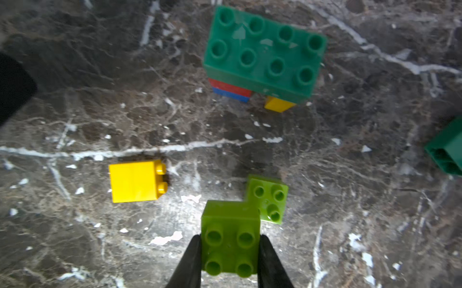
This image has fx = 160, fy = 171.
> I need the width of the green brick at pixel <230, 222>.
Approximately 3.1 cm.
